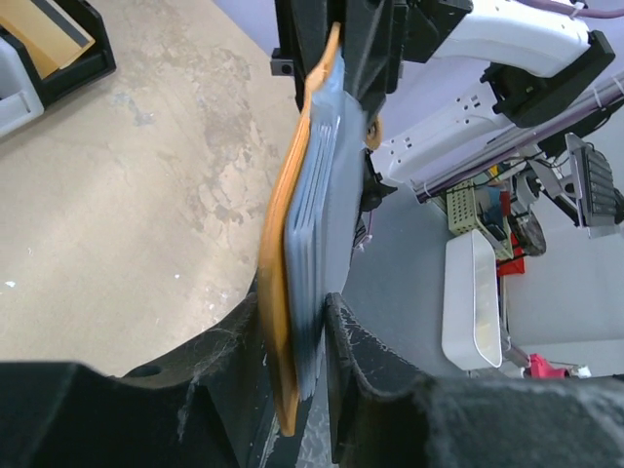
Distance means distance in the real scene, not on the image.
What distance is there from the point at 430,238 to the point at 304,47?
2.742ft

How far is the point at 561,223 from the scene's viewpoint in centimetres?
301.0

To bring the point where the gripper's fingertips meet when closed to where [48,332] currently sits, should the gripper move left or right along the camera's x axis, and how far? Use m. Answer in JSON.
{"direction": "left", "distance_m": 0.253}

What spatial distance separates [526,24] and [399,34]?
8.70 inches

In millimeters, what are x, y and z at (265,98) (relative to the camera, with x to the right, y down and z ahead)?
(-99, -266, 727)

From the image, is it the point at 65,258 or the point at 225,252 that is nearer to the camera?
the point at 65,258

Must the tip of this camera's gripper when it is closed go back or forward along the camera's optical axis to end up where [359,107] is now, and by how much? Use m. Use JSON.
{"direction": "forward", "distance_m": 0.054}

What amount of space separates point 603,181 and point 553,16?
0.56 meters

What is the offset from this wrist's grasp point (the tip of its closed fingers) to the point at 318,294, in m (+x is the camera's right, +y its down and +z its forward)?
(0.009, -0.005, -0.020)

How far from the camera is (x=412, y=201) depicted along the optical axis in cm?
95.9

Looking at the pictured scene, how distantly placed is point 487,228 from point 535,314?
2.09 meters

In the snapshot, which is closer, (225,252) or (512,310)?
(225,252)

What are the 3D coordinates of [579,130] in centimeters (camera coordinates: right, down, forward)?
(54.8, -22.4, 78.2)

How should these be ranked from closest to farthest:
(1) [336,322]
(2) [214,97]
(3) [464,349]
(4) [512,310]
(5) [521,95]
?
(1) [336,322], (5) [521,95], (2) [214,97], (3) [464,349], (4) [512,310]

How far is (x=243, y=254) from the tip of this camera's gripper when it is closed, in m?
0.42

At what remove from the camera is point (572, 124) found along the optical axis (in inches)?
29.88

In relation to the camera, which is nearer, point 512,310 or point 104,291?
point 104,291

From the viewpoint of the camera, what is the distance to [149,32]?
1.940ft

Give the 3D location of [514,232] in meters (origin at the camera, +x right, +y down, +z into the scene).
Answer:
(1.026, -0.025, 1.960)

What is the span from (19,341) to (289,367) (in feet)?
1.15

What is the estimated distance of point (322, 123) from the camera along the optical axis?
0.439 ft

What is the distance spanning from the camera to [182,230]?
0.50m

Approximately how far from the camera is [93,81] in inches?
18.45

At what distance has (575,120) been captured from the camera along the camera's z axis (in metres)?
0.75

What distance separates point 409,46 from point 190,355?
0.29 metres

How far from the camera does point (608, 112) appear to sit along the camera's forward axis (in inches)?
28.58

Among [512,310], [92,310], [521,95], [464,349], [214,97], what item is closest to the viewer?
[92,310]
